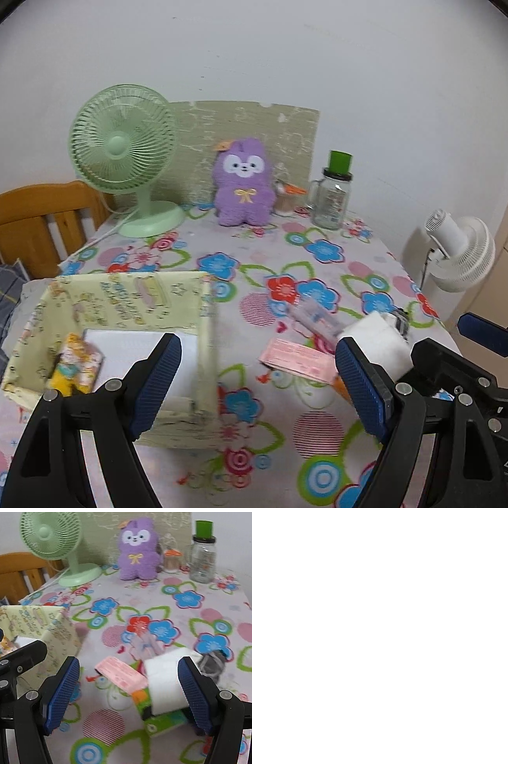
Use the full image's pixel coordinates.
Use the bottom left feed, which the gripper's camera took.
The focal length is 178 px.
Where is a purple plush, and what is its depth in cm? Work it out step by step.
Location: (138, 549)
Endpoints: (119, 549), (157, 549)
Apparent span = 157 - 119 = 38 px
Real span ≈ 12.2 cm
Distance from the camera = focal length * real span / apparent span = 178 * 12.2 / 38 = 57.1 cm
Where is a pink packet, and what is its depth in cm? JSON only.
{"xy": [120, 672], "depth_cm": 27.9}
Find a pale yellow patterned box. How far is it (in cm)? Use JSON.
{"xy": [61, 635], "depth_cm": 28.0}
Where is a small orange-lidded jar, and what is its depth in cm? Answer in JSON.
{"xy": [170, 559], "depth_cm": 54.7}
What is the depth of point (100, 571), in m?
0.635
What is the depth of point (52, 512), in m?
0.402
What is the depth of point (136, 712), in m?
0.228
